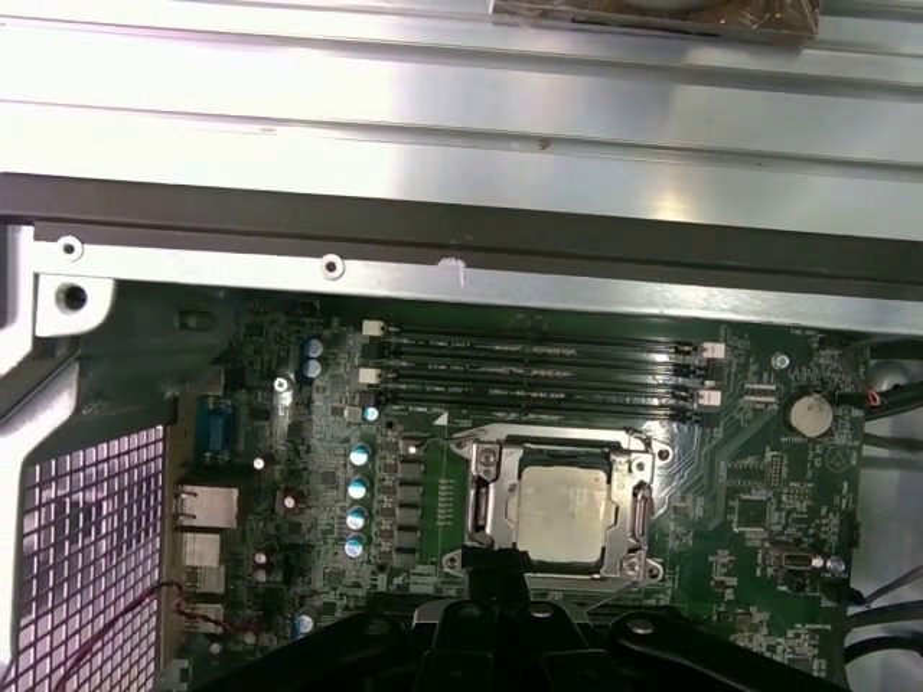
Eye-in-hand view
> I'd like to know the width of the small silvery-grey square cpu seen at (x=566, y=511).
Looks like 4.1 cm.
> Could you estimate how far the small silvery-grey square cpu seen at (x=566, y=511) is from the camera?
Around 25.9 cm.
